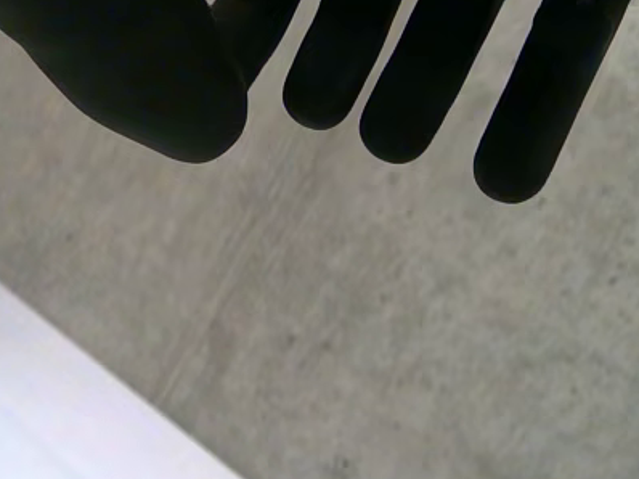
Relative to the camera, the spot at (432, 26) sits at a depth of 5 inches.
Taking depth into account, the spot at (329, 156) and the spot at (504, 383) are 11 inches apart.
From the lens, the spot at (524, 394) is about 24 inches away.
From the viewpoint of this photo, the spot at (504, 383) is 24 inches away.
